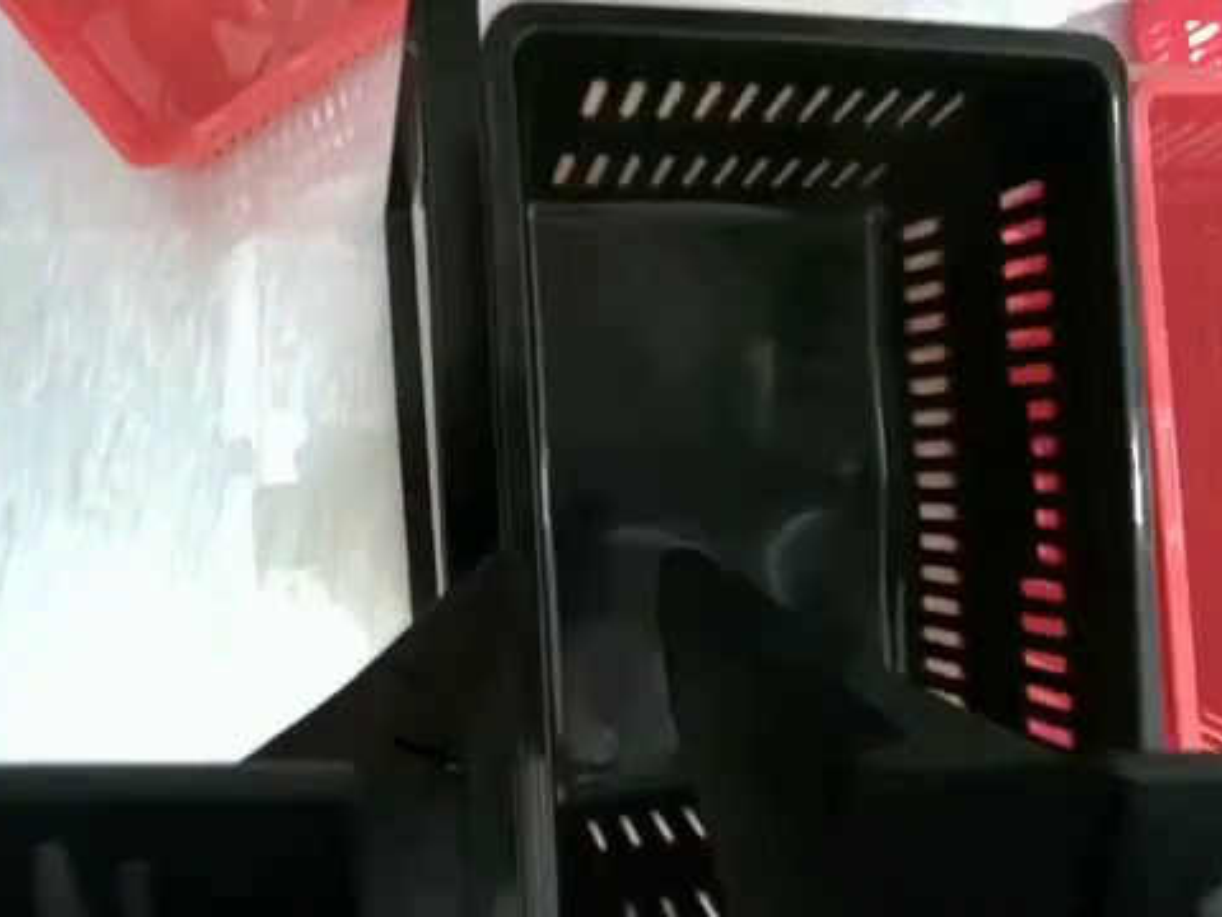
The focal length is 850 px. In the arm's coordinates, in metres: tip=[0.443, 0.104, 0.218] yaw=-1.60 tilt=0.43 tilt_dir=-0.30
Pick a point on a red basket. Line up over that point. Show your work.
Red basket: at (176, 67)
Going straight down, the gripper lands at: (549, 568)
Offset right in the picture: about -0.122 m
Offset up in the picture: about 0.174 m
Picture right, in the arm's axes = (cos(yaw), sin(yaw)) = (cos(-1.60), sin(-1.60)) = (-0.029, -1.000)
Picture up, in the arm's axes = (-sin(yaw), cos(yaw)) = (1.000, -0.029)
Move = offset right * picture right + offset up * picture up = -0.122 * (-0.029, -1.000) + 0.174 * (1.000, -0.029) = (0.178, 0.117) m
Goal = tip + move = (0.443, 0.104) + (0.178, 0.117) = (0.621, 0.221) m
Distance to move = sqrt(0.178^2 + 0.117^2) = 0.213 m
Already lined up (within 0.02 m)? 0.213 >= 0.02, so no
